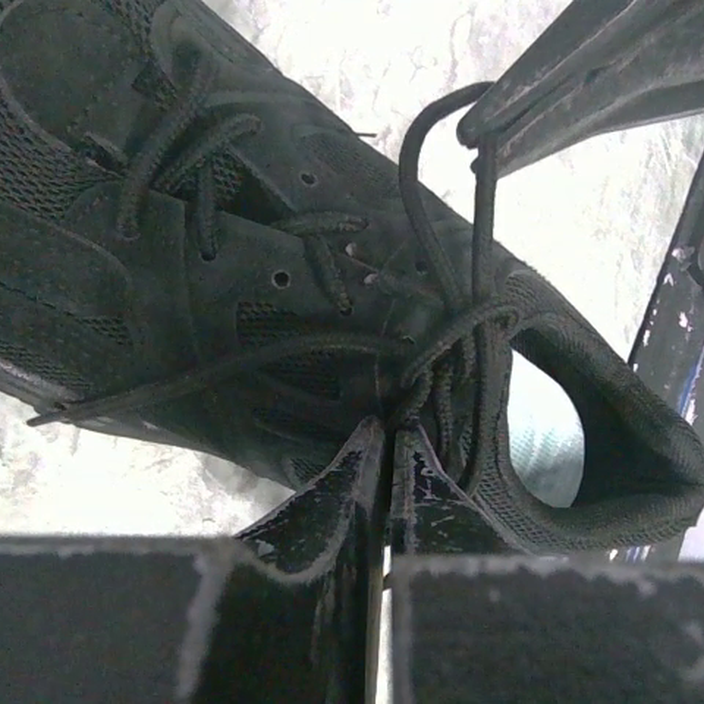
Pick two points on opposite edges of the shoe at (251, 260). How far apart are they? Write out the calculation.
Physical span ≈ 8.8 cm
Endpoints: (204, 450), (296, 86)
Span in the image = √((296 − 204)² + (450 − 86)²) = 375 px
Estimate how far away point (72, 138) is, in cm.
11.6
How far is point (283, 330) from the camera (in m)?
0.136
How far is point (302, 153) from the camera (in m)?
0.136
